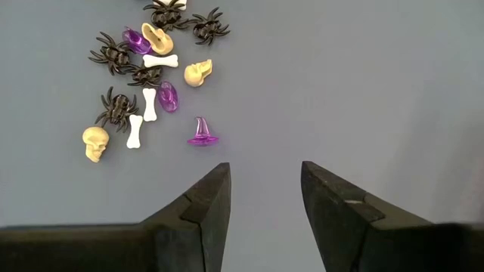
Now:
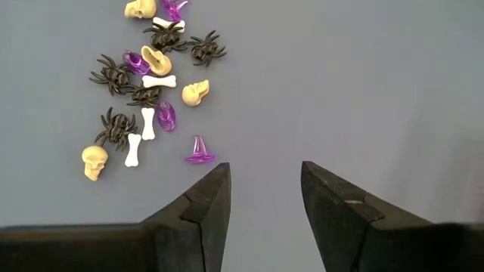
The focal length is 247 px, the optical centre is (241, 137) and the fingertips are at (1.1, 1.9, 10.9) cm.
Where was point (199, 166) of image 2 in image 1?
[202, 148]
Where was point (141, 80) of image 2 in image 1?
[141, 59]
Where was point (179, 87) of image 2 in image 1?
[181, 67]
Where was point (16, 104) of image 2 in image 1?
[15, 84]
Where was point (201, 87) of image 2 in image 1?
[204, 66]
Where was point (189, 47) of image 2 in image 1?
[191, 26]
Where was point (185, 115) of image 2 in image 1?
[188, 96]
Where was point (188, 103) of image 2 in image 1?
[191, 84]
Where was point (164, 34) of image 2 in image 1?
[165, 11]
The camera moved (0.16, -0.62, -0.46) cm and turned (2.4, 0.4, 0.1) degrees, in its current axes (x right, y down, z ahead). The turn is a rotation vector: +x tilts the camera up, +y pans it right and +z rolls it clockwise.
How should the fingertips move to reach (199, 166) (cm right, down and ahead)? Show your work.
Same point in image 1: (202, 148)
Lens distortion: small
Corrected for the turn = (202, 148) rotated by (-2.4, -0.4, -0.1) degrees = (200, 158)
Shift in y = 158 - 166 = -8 px, too small to triangulate
Depth by eye ≈ 19.4 cm
Right of the camera = (x - centre x) · depth / focal length = (199 - 241) · 19.4 / 247 = -3.3 cm
Down from the camera = (y - centre y) · depth / focal length = (166 - 137) · 19.4 / 247 = 2.3 cm
Offset = (right, down, depth) - fingertips = (-3.3, 2.3, 19.4) - (1.1, 1.9, 10.9) = (-4.4, 0.4, 8.5) cm
Would closing now pinch that exact spot? no
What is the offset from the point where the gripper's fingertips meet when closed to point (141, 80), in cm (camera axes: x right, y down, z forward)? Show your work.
Same point in image 1: (141, 59)
Lens distortion: small
Corrected for the turn = (141, 59) rotated by (-2.4, -0.4, -0.1) degrees = (140, 70)
Shift in y = 70 - 80 = -10 px
Pixels from centre = 70 - 137 = -67 px
Depth = (focal length · move down - pixels from centre · move ahead) / shift = (247 · (-0.62) - (-67) · (-0.46)) / (-10) = (-153.14 - 30.82) / (-10) = -183.96 / (-10) = 18.4 cm
Right of the camera = (x - centre x) · depth / focal length = (141 - 241) · 18.4 / 247 = -7.4 cm
Down from the camera = (y - centre y) · depth / focal length = (80 - 137) · 18.4 / 247 = -4.2 cm
Offset = (right, down, depth) - fingertips = (-7.4, -4.2, 18.4) - (1.1, 1.9, 10.9) = (-8.5, -6.1, 7.5) cm
Would closing now pinch that exact spot? no
